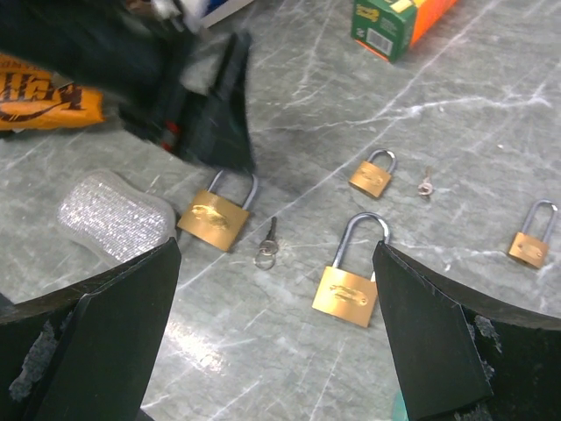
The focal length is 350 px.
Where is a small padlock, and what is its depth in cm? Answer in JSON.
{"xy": [369, 179], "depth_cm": 37.6}
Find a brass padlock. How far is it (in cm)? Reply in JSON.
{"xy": [215, 219], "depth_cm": 37.5}
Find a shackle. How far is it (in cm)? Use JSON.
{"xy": [211, 188], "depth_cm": 40.5}
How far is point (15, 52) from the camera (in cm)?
19.2
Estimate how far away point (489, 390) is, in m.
0.07
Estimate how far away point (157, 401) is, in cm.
34.3
